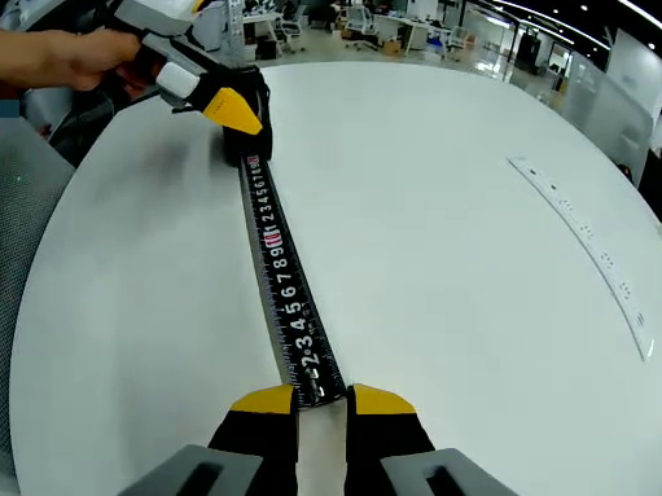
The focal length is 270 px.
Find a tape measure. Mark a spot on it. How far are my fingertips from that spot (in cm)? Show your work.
Where the fingertips would meet: at (332, 375), depth ≈ 12.5 cm
Tape measure: at (308, 363), depth ≈ 11.7 cm
Forward = object depth − fingertip depth = 11.7 − 12.5 = -0.8 cm
Right of the fingertips ≈ -1.1 cm
Down from the fingertips ≈ -1.0 cm
Total distance = √(forward² + right² + down²) = √((-0.8)² + (-1.1)² + (-1.0)²) = 1.7 cm
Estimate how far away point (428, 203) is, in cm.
21.6
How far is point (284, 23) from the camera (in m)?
3.346
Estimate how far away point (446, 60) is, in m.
3.482
